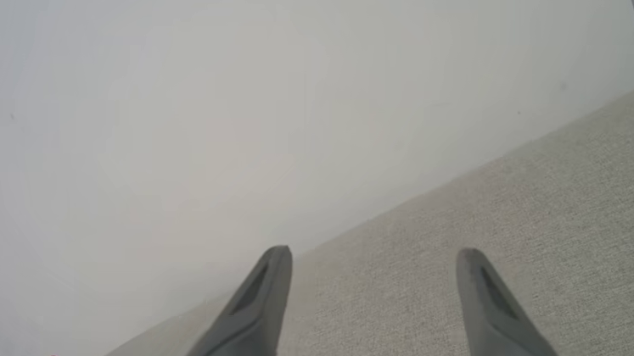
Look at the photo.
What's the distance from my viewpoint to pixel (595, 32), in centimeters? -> Roughly 46.7 cm.
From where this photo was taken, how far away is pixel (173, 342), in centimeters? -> Estimated at 51.7 cm.
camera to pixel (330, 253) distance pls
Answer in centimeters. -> About 44.1 cm.
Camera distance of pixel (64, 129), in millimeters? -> Somewhere near 653 mm.
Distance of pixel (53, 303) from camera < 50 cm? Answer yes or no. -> no
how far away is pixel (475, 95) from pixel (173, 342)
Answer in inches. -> About 19.0 in, straight-line.
